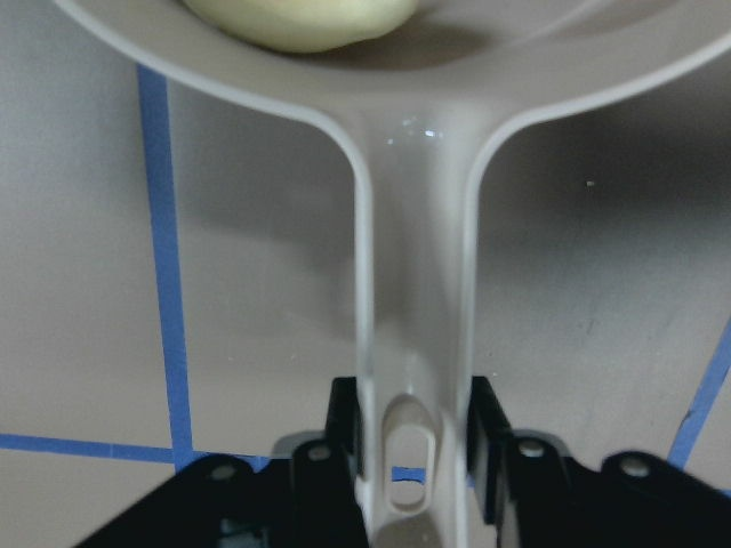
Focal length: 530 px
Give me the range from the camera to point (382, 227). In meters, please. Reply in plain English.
Looking through the camera, point (382, 227) is about 0.163 m away.
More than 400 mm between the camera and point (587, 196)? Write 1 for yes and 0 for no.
0
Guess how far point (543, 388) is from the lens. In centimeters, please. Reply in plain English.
Point (543, 388) has a depth from the camera of 23.7 cm.
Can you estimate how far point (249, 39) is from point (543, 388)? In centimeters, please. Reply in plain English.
The vector from point (543, 388) to point (249, 39) has a length of 18.3 cm.
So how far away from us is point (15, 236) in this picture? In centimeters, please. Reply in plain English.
The estimated depth of point (15, 236) from the camera is 20.7 cm.
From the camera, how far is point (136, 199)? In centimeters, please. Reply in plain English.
Looking through the camera, point (136, 199) is about 20.0 cm away.
